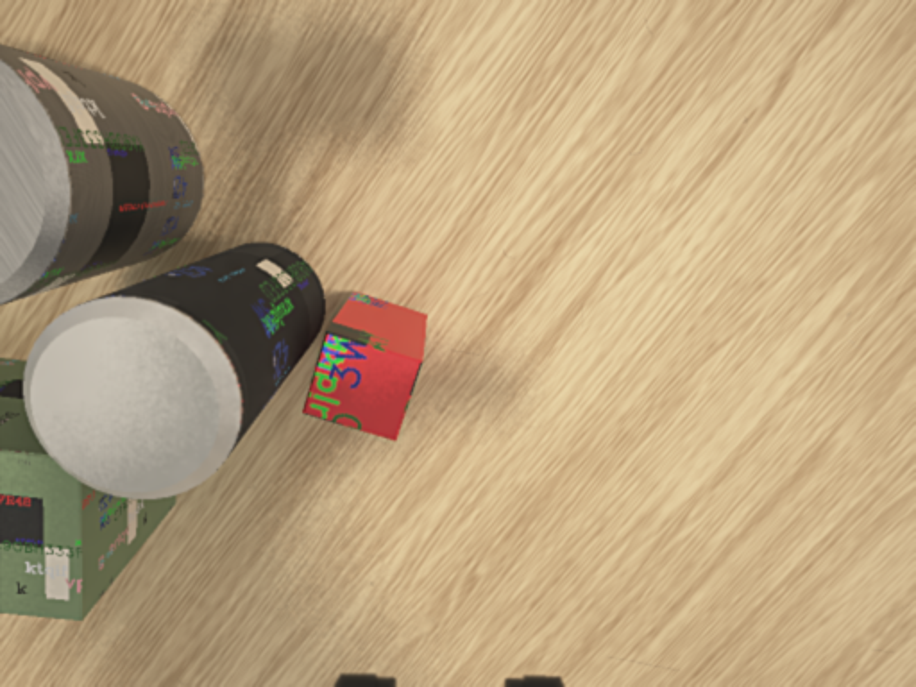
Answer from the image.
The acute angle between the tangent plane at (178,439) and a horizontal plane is 0 degrees.
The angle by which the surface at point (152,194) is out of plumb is 0 degrees.
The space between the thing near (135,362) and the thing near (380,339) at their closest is 0.008 m.
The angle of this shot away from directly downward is 15 degrees.
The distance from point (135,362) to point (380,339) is 0.088 m.
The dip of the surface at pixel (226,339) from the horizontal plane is 89 degrees.
